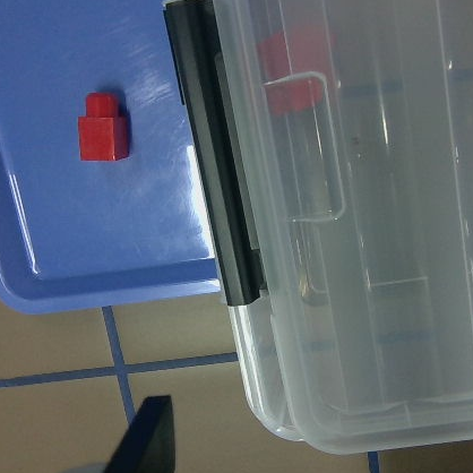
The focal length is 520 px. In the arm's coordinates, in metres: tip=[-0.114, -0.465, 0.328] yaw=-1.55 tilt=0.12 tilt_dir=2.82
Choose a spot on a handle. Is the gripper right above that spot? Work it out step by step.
Handle: at (191, 25)
Going straight down, the gripper lands at: (317, 202)
Error right in the picture ≈ -0.070 m
Error up in the picture ≈ 0.131 m
Picture right, in the arm's axes = (cos(yaw), sin(yaw)) = (cos(-1.55), sin(-1.55)) = (0.021, -1.000)
Picture up, in the arm's axes = (-sin(yaw), cos(yaw)) = (1.000, 0.021)
Move = error right × picture right + error up × picture up = -0.070 × (0.021, -1.000) + 0.131 × (1.000, 0.021) = (0.130, 0.073) m
New position = tip + move = (-0.114, -0.465) + (0.130, 0.073) = (0.016, -0.392) m
Length of the move = √(0.130² + 0.073²) = 0.149 m
Lined up (within 0.02 m)? 0.149 ≥ 0.02, so no
